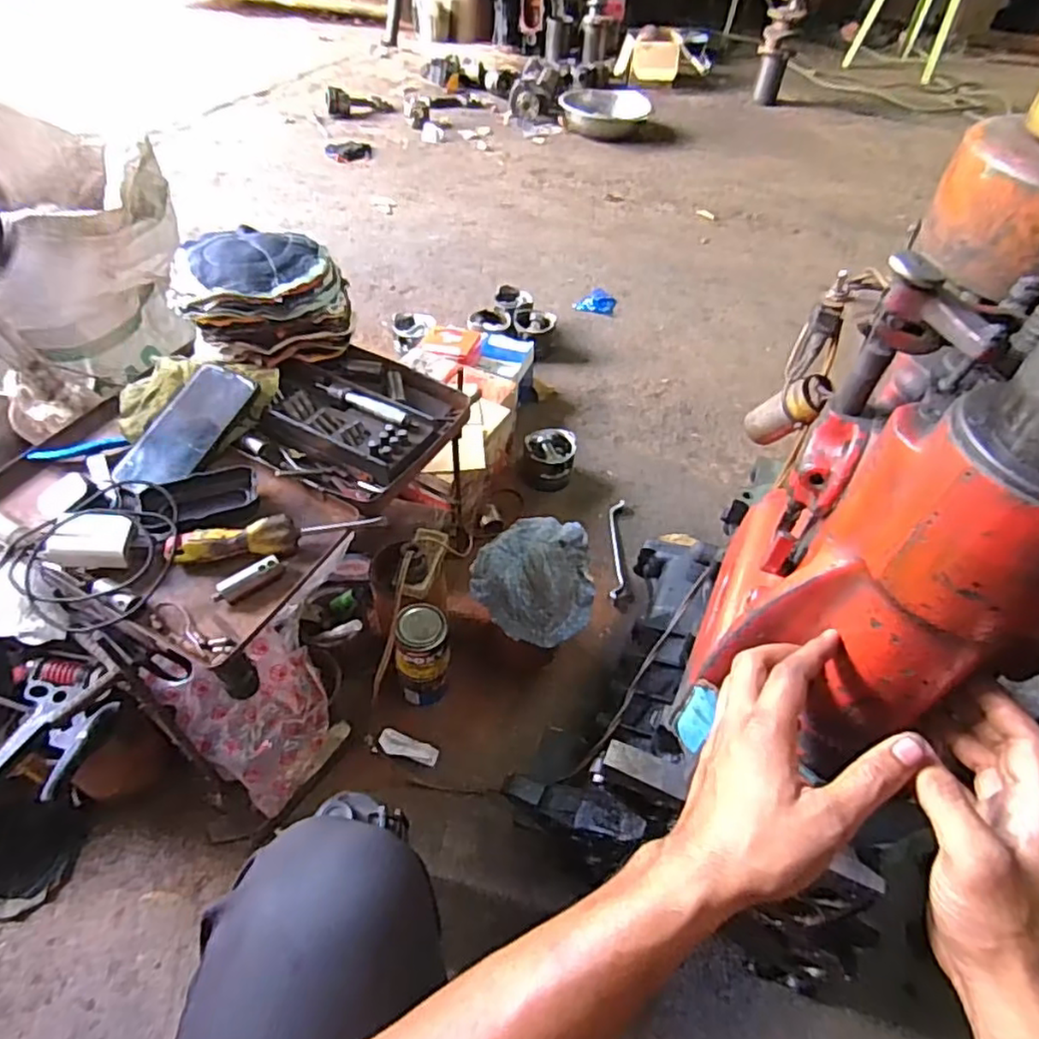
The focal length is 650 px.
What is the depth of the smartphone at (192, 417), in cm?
70.0
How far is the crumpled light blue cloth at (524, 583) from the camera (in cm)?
84.4
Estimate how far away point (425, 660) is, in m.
0.849
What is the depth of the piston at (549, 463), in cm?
122.1
